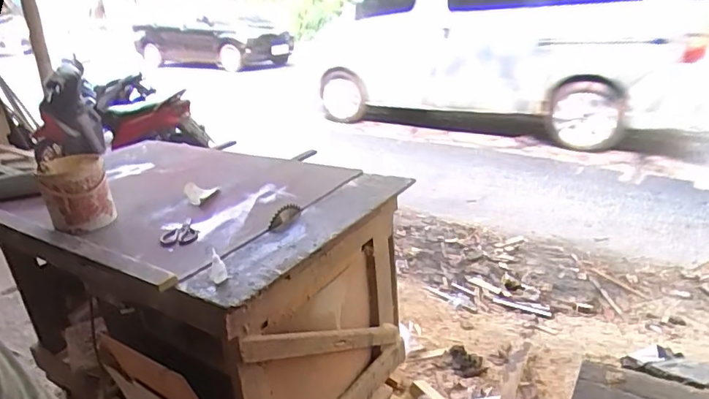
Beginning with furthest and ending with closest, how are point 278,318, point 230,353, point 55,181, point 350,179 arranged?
point 350,179, point 55,181, point 278,318, point 230,353

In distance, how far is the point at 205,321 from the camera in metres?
1.18

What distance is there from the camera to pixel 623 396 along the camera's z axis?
2.954 feet

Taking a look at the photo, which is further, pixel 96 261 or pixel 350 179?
pixel 350 179

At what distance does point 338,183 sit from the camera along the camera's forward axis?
1848mm

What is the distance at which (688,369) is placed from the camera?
1.88 metres

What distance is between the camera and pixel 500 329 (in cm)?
244.1

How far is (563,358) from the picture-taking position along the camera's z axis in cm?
219.4

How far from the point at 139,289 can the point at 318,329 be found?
0.52m

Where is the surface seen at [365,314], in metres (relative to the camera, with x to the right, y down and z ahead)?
(0.042, 0.426, 1.885)

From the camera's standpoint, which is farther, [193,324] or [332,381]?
[332,381]

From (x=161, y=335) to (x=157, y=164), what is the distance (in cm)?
110.2

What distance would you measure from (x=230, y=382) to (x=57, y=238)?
680mm

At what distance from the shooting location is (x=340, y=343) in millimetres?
1583

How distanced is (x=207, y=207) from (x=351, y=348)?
2.191 ft

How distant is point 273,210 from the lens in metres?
1.61

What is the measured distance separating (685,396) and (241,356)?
90.2cm

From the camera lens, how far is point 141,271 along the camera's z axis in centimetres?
124.4

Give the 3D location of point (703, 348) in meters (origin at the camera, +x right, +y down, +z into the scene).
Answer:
(1.561, 0.669, 2.280)

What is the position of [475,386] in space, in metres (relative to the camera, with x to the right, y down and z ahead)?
(0.481, 0.742, 2.025)

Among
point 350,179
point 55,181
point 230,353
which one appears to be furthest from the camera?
point 350,179

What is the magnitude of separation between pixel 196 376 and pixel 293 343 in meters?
0.27

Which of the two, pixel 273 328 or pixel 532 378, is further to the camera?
pixel 532 378
